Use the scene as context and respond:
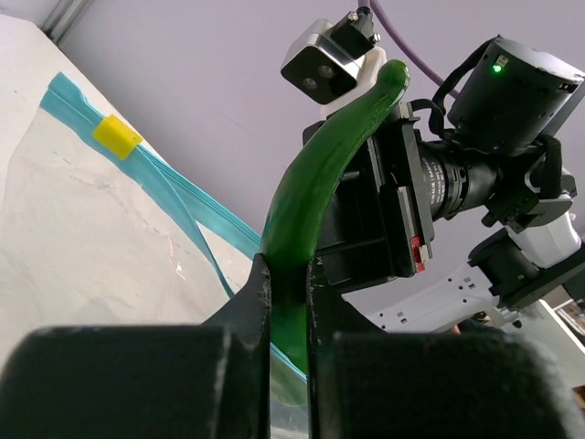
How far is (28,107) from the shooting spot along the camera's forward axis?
496 millimetres

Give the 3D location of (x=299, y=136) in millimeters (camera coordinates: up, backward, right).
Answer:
(162, -727, 14)

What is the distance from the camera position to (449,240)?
0.755 metres

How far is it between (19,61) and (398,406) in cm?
71.4

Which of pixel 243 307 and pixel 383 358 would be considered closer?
pixel 383 358

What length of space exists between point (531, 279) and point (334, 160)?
0.454 metres

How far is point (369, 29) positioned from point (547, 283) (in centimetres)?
41.6

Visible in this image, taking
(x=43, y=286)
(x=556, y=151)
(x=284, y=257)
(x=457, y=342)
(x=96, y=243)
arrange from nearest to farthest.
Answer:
1. (x=457, y=342)
2. (x=284, y=257)
3. (x=556, y=151)
4. (x=43, y=286)
5. (x=96, y=243)

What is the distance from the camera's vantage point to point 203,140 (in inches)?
29.47

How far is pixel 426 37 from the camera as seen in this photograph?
62.5 centimetres

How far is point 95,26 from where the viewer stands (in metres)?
0.698

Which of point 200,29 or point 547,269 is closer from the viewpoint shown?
point 547,269

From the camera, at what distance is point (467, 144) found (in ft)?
0.779

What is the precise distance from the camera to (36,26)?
65.2cm

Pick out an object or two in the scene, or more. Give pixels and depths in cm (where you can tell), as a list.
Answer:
- small yellow slider (117,137)
- curved green vegetable (311,192): 12.3 cm

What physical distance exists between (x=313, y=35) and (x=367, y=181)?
90 millimetres

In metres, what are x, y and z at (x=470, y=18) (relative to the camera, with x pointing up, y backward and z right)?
(0.339, -0.609, 0.308)

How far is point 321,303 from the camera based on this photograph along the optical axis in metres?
0.097
